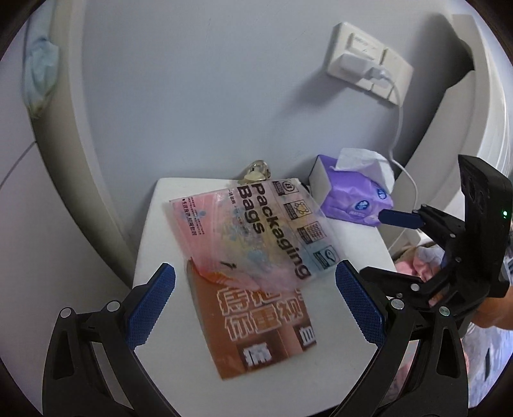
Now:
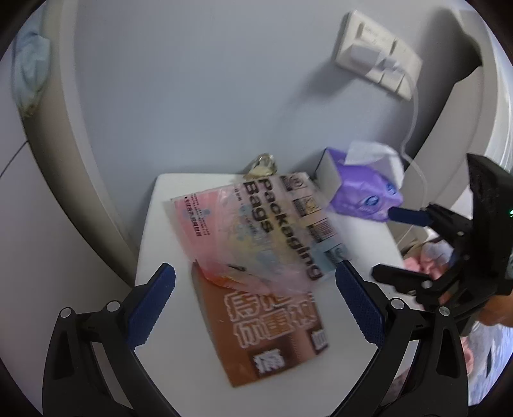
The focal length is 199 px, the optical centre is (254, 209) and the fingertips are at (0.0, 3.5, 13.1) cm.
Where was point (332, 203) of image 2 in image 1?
[323, 207]
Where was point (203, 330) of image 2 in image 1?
[196, 324]
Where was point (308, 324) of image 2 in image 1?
[295, 320]
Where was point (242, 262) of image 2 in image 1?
[234, 260]
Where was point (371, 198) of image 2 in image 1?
[361, 202]
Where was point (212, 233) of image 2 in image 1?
[207, 233]
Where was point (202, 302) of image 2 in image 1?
[196, 298]
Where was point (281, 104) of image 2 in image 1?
[274, 113]
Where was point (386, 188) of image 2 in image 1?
[377, 192]
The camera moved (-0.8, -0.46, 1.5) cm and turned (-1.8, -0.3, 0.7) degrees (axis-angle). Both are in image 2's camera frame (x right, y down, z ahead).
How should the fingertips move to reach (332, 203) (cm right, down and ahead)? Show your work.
In image 1: (323, 207)
Lens distortion: small
Corrected for the turn = (323, 207) rotated by (1.8, 0.3, -0.7) degrees = (324, 200)
Parallax in x = 324 - 332 = -8 px, too small to triangulate
Depth by eye ≈ 26.9 cm
Right of the camera ≈ 11.1 cm
Down from the camera ≈ -0.9 cm
From the fingertips = (right, down, depth) - fingertips = (11.1, -0.9, 26.9) - (0.0, 3.5, 13.1) = (11.1, -4.4, 13.8) cm
If I closed now, would that point be between the fingertips? no
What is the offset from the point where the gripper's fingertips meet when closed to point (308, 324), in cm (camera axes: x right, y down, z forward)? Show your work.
In image 1: (295, 320)
Lens distortion: too large to triangulate
Depth by eye ≈ 16.2 cm
Right of the camera ≈ 5.1 cm
Down from the camera ≈ 11.0 cm
From the fingertips = (right, down, depth) - fingertips = (5.1, 11.0, 16.2) - (0.0, 3.5, 13.1) = (5.1, 7.5, 3.1) cm
If I closed now, would that point be between the fingertips? no
